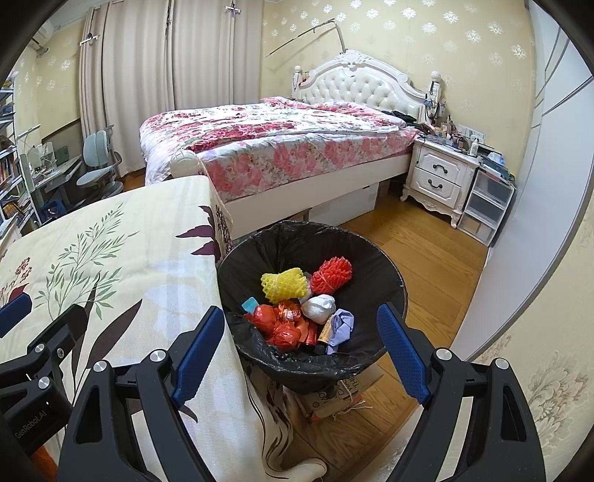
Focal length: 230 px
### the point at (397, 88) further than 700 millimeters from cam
Yes

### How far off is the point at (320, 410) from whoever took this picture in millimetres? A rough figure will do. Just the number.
374

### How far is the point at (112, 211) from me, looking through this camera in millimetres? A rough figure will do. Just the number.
307

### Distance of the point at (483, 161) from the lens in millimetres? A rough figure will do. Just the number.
1111

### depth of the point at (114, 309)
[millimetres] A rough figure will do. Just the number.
162

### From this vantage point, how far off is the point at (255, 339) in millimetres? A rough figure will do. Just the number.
238

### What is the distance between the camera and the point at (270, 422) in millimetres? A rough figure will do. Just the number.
185

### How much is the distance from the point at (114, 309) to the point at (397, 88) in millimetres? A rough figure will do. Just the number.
2348

